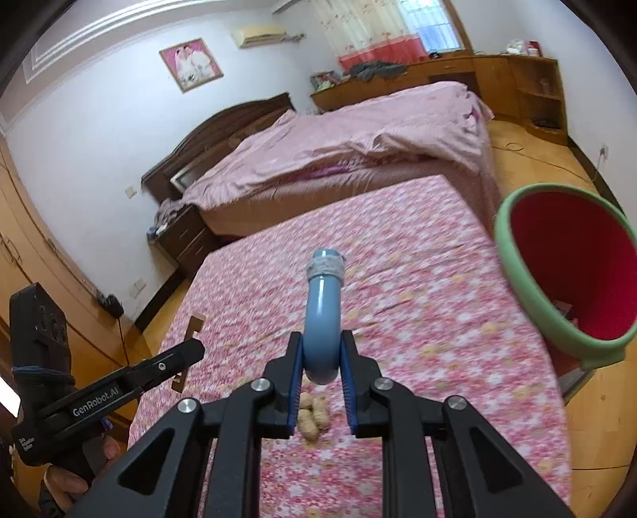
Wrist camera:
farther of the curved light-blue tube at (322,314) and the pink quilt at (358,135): the pink quilt
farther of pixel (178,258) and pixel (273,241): pixel (178,258)
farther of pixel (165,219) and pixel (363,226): pixel (165,219)
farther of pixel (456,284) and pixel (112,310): pixel (112,310)
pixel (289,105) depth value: 2530 mm
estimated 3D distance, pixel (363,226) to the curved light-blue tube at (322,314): 285 mm
